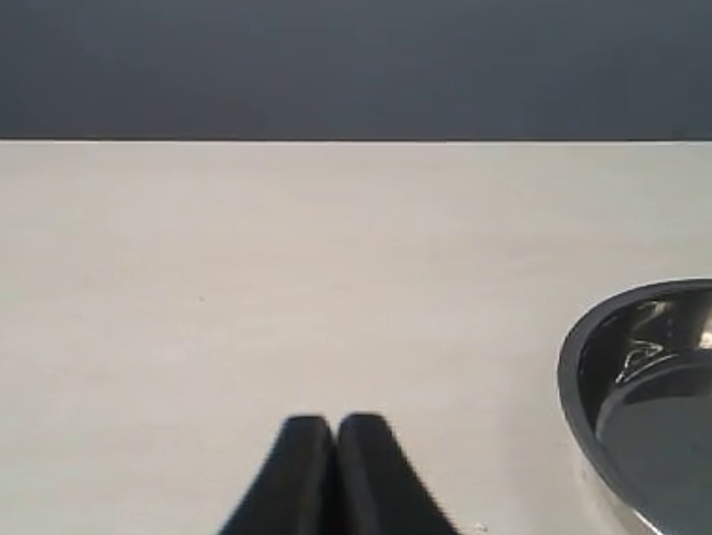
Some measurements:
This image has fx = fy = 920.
Measure point (204, 123) to point (690, 364), straight line. (Unit: inches) No need to be exact. Format: JSON
Answer: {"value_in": 27}
Measure point (2, 204) to point (626, 178), straight line. (Unit: inches) No need to be exact. Format: JSON
Answer: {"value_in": 18}
Measure point (558, 6) to point (274, 25), straight line. (Unit: inches) No need to be exact. Format: JSON
Answer: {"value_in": 12}
I'd like the distance from the camera to point (2, 204). (Unit: inches) No need to be exact. Format: JSON
Answer: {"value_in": 23}
